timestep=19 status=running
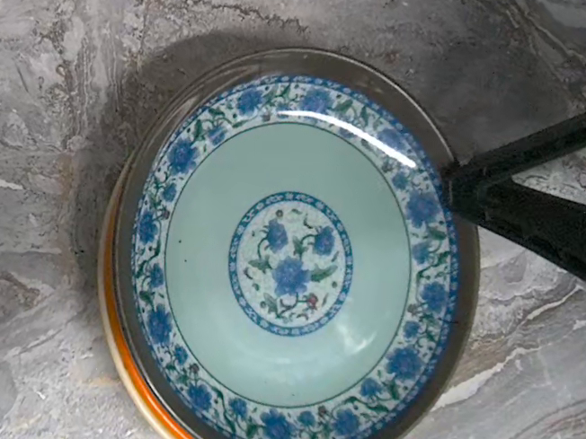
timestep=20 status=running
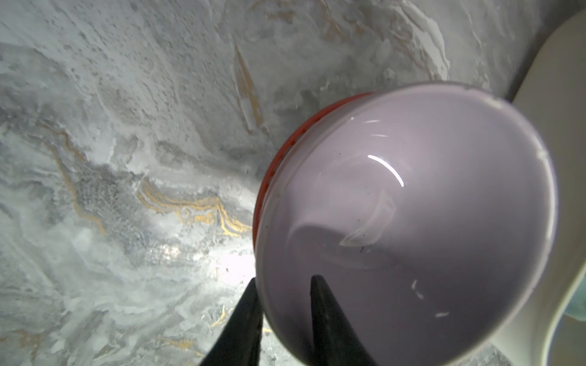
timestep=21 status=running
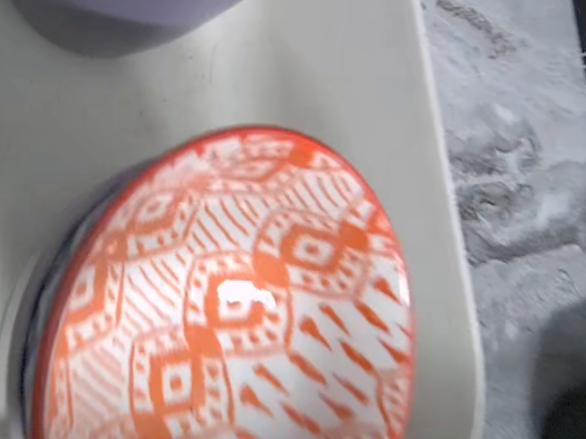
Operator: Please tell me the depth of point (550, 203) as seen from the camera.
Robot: about 42.4 centimetres
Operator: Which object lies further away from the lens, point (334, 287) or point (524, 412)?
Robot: point (524, 412)
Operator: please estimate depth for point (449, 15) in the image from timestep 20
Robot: about 15.0 centimetres
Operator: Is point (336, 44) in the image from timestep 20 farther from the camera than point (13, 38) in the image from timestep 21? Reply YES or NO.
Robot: NO
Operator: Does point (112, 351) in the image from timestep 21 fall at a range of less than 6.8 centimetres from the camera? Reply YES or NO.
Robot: NO
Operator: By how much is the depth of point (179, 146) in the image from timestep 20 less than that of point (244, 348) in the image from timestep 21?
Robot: 5.5 centimetres
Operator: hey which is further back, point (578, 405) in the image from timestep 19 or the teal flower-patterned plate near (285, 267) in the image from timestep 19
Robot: point (578, 405) in the image from timestep 19
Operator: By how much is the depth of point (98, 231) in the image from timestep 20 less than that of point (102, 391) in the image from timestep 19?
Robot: 8.8 centimetres
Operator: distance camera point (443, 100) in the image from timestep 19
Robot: about 32.0 centimetres
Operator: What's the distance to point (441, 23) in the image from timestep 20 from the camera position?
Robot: about 15.0 centimetres
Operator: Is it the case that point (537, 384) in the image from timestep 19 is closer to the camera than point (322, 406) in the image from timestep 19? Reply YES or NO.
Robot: NO
